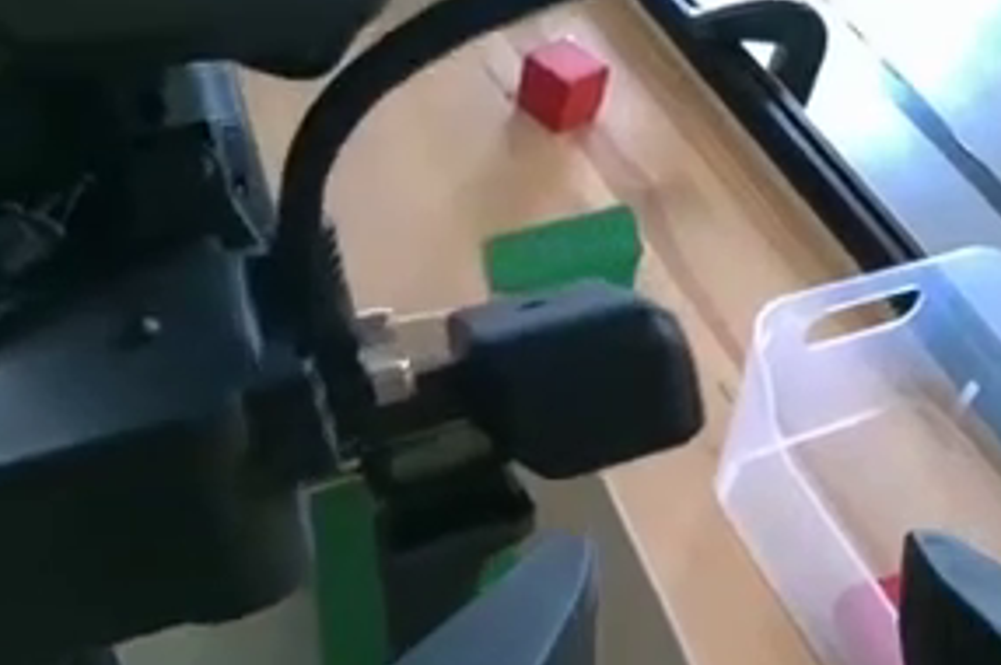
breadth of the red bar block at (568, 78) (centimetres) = 4.0
